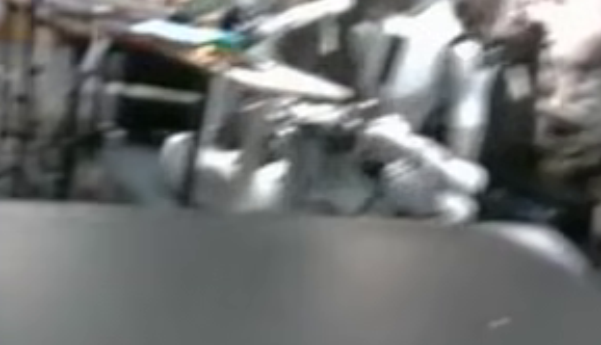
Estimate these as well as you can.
Question: How far is the spot at pixel (x=367, y=267) from where the picture was taken?
Answer: 0.70 m

Question: Is the camera closer to the spot at pixel (x=134, y=217) than to the spot at pixel (x=233, y=202)? Write 1 for yes and 0 for no.
Answer: 1

Question: If I'm looking through this camera, how far away is the spot at pixel (x=537, y=213)?
Answer: 2.89 m

Question: Check whether the spot at pixel (x=298, y=190) lies at a greater depth than the spot at pixel (x=265, y=125). Write 1 for yes and 0 for no.
Answer: 1

Question: What is the depth value of the spot at pixel (x=545, y=235)?
Answer: 0.99 m

